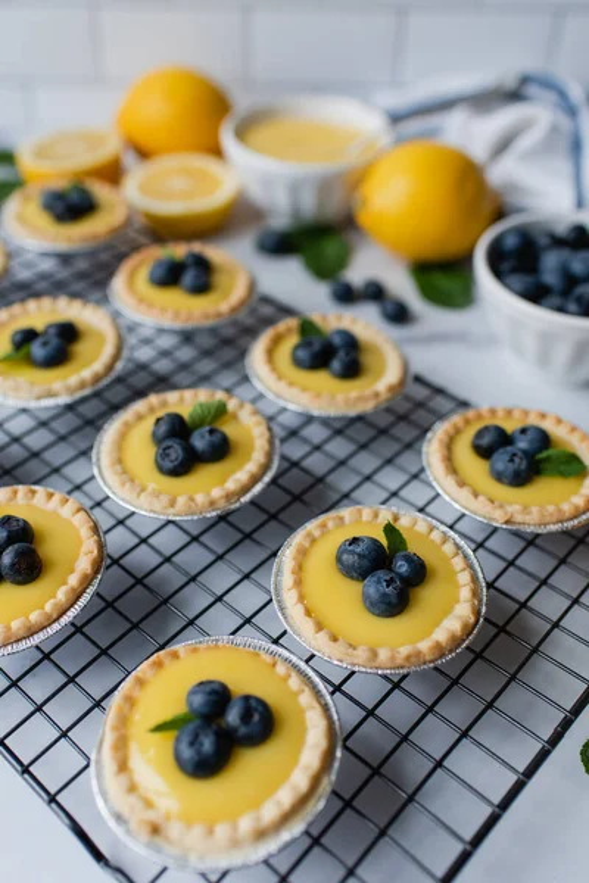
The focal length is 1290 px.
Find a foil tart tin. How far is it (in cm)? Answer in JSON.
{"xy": [270, 839], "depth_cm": 42.9}
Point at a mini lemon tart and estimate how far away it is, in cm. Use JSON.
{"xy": [236, 763], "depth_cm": 44.5}
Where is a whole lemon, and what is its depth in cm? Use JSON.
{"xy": [426, 202], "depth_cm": 66.8}
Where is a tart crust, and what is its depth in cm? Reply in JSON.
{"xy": [226, 830], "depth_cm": 42.8}
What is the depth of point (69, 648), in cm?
50.2
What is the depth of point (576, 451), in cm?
55.1
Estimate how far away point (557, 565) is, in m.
0.528
